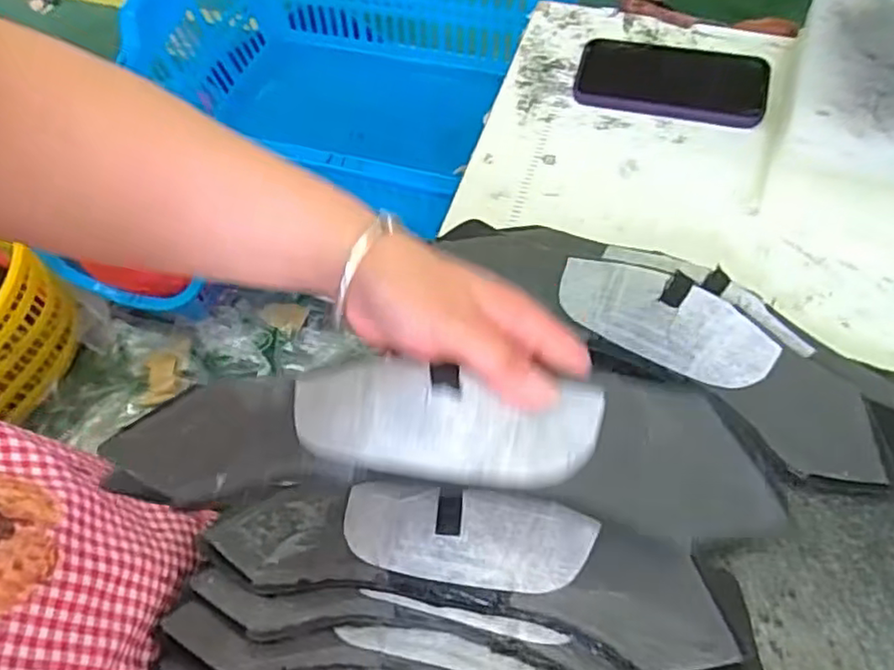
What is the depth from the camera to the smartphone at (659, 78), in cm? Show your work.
Opposite edges: (577, 71), (767, 94)
Real span across the view ≈ 16.6 cm
Span in the image = √((767 − 577)² + (94 − 71)²) = 191 px
Focal length ≈ 670 px
Depth = focal length × real span / span in the image = 670 × 16.6 / 191 = 58.2 cm
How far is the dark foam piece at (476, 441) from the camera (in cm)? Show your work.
Opposite edges: (101, 445), (776, 491)
Real span across the view ≈ 32.3 cm
Span in the image = √((776 − 101)² + (491 − 445)²) = 677 px
Depth = focal length × real span / span in the image = 670 × 32.3 / 677 = 32.0 cm
